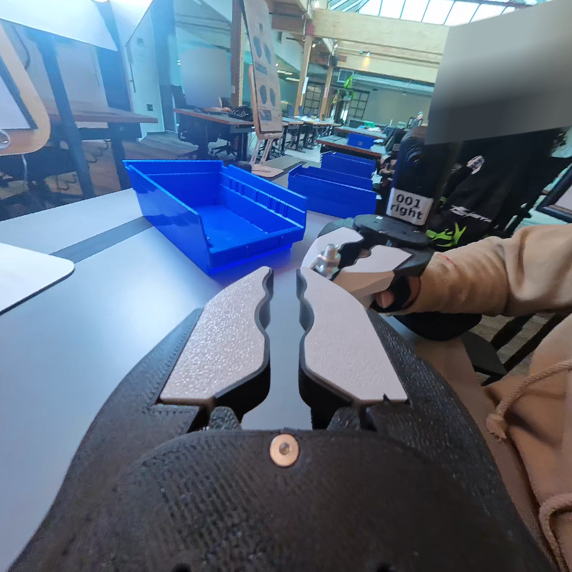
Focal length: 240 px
How much distance separates the camera from pixel 216,202? (Unit: cm) Format: JSON
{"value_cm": 61.3}
What's the additional depth of pixel 43,61 compared with pixel 553,471? (Unit: cm) Format: JSON
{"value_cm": 25.8}
Which is the more faraway one, pixel 486,271 or pixel 215,369? Format: JSON
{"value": "pixel 486,271"}
Tell me how far into the scene pixel 46,86 sits, measured from the camera. (Unit: cm) Format: JSON
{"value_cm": 283.4}
